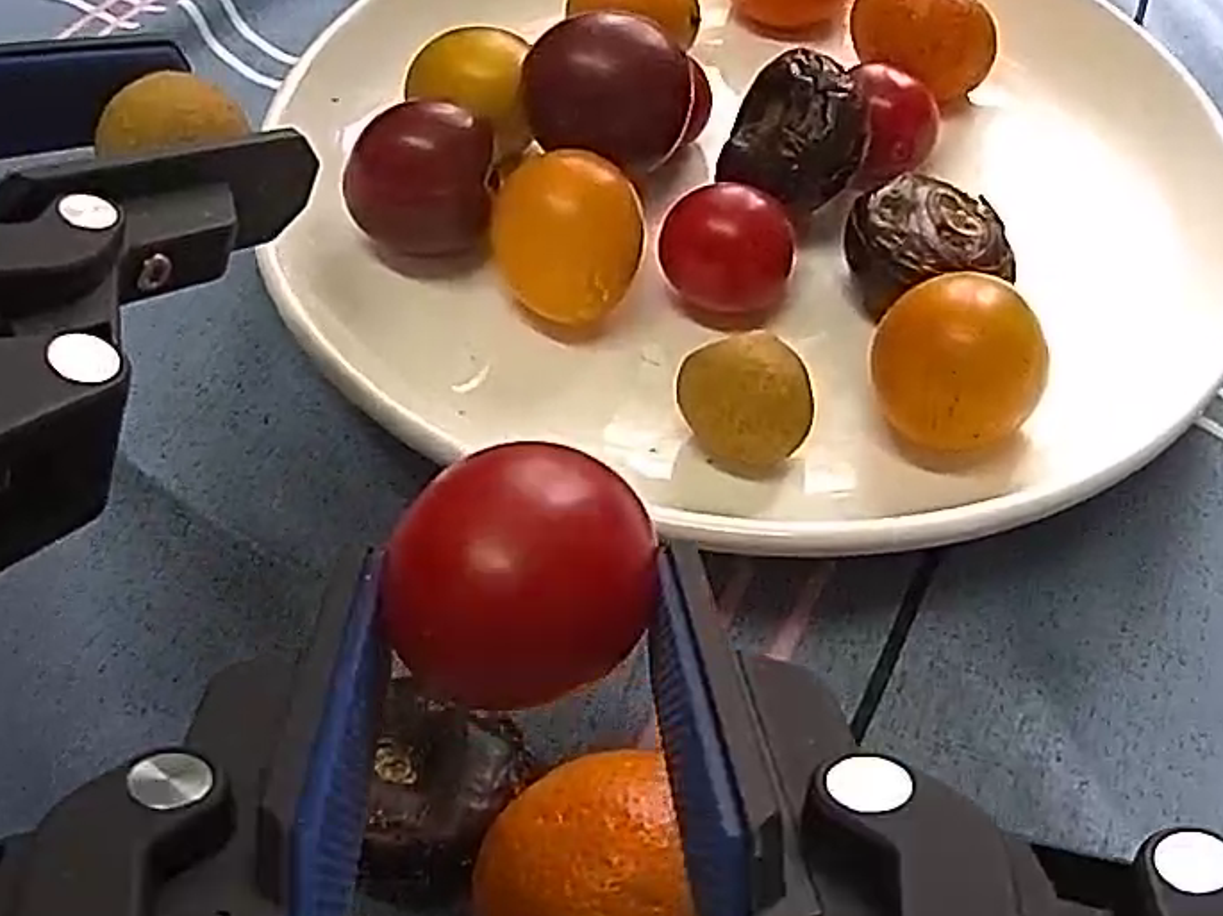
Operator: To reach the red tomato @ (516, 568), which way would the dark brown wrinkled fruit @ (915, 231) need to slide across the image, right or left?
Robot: left
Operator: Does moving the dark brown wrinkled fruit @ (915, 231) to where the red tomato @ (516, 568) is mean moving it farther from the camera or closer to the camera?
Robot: closer
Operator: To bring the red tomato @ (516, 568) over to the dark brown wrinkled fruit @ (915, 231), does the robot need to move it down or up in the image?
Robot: up
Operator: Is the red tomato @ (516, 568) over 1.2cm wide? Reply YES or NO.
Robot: YES
